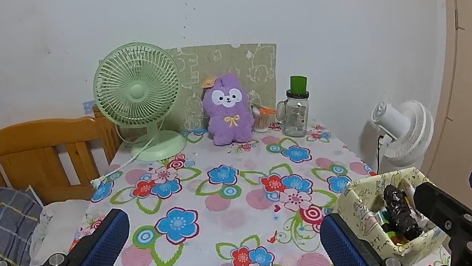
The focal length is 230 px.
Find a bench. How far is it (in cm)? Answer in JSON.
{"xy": [221, 209], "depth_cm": 45.1}
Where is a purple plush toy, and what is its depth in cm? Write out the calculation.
Location: (228, 116)
Opposite edges: (208, 114), (249, 105)
Apparent span = √((249 - 208)² + (114 - 105)²) = 42 px
Physical span ≈ 12.8 cm
Distance = focal length · physical span / apparent span = 230 · 12.8 / 42 = 70.1 cm
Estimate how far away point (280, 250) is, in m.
0.350
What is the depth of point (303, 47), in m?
0.733
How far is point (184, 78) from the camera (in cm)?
73.6
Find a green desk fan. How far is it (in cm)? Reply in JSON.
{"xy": [140, 101], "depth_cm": 51.2}
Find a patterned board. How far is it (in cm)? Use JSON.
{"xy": [239, 63], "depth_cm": 73.8}
